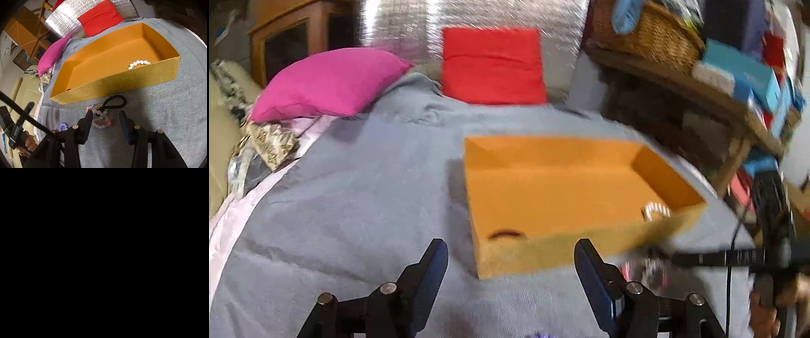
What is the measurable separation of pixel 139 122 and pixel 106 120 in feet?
0.217

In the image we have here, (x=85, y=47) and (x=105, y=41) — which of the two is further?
(x=85, y=47)

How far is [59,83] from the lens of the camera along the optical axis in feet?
0.941

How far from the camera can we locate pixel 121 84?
0.138 meters

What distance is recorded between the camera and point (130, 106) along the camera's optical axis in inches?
5.68

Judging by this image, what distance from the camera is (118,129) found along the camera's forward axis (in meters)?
0.136

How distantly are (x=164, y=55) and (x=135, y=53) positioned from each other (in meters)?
0.088

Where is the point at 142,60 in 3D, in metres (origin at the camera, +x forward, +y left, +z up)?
(0.160, -0.087, 0.070)

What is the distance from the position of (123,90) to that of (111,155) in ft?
0.444

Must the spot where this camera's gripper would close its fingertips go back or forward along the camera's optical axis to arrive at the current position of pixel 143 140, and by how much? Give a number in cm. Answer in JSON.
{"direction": "back", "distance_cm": 7.4}

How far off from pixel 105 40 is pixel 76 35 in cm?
86.9

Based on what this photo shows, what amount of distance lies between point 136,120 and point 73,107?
19.2 centimetres

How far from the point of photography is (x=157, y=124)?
10.3cm

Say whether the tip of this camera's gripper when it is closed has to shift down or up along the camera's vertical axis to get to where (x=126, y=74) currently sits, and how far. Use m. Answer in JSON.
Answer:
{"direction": "up", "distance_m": 0.061}

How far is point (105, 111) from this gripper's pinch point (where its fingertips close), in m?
0.030

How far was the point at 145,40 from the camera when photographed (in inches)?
7.84

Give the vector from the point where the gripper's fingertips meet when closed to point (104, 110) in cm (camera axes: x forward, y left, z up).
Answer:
(3.0, 0.1, -0.2)

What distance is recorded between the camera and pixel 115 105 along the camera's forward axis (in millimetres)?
163

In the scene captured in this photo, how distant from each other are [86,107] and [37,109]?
0.679 metres

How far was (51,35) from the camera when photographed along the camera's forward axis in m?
0.694

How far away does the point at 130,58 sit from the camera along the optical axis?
0.635ft

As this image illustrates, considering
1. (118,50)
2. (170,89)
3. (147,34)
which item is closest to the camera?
(170,89)

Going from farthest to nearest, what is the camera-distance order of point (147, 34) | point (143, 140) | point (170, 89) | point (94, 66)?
1. point (94, 66)
2. point (147, 34)
3. point (170, 89)
4. point (143, 140)

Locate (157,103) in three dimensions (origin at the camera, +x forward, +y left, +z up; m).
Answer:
(0.118, -0.094, -0.023)

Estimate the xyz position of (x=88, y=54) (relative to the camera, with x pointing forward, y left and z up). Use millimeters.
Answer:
(305, 67, 152)

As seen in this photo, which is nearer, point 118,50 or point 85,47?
point 118,50

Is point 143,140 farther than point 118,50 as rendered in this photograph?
No
